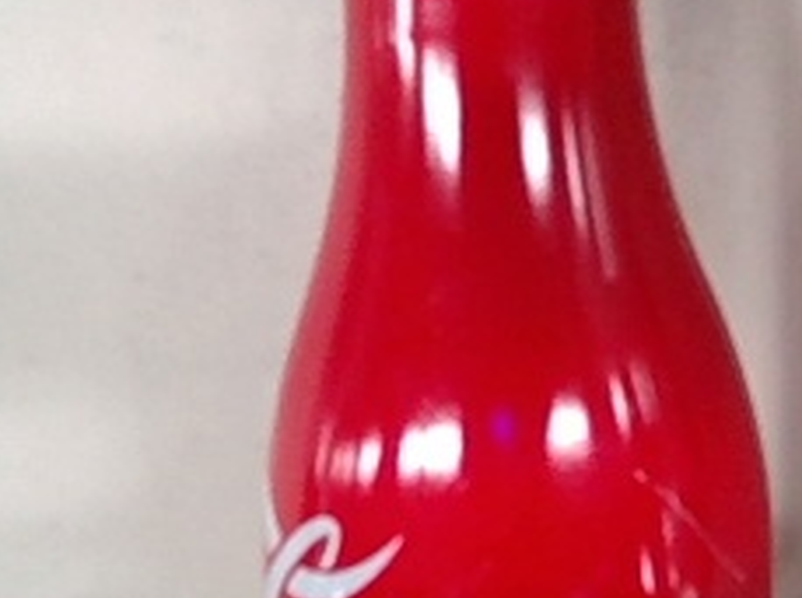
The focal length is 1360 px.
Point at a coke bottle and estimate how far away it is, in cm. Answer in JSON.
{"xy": [513, 456], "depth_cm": 11.9}
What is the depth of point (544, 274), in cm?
12.0
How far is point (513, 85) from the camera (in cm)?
11.9
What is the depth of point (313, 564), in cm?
12.5
